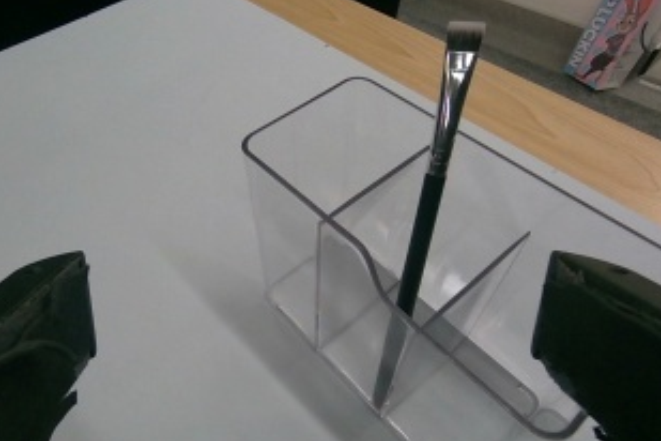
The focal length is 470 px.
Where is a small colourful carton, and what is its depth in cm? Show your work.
Pixel: (608, 50)
Edges: (591, 22), (643, 50)
Span in pixels = √((643 − 591)² + (50 − 22)²) = 59 px
Actual span ≈ 15.7 cm
Distance from the camera = focal length × actual span ÷ span in pixels = 470 × 15.7 ÷ 59 = 125.1 cm
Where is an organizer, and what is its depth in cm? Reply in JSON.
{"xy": [336, 157], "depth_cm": 20.1}
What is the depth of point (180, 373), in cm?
22.0
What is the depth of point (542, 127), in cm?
33.5
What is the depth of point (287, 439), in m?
0.20
